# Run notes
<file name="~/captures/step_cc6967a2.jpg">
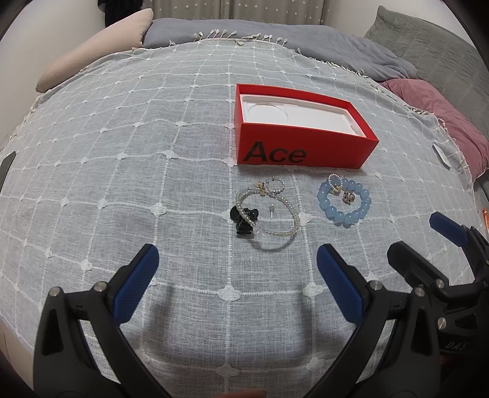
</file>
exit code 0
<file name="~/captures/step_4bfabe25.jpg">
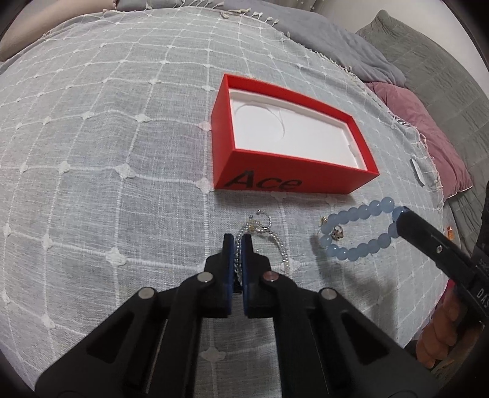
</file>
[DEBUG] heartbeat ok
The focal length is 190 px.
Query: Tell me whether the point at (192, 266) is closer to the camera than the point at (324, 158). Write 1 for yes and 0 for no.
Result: 1
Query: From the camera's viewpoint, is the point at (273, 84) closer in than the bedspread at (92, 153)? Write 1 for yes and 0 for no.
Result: 0
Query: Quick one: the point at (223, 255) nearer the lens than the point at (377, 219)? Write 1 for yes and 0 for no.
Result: 1
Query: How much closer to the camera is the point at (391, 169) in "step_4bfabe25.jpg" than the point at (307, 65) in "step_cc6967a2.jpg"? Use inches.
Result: 7.2 in
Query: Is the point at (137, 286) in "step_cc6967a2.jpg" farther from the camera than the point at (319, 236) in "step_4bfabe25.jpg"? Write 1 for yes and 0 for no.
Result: 0
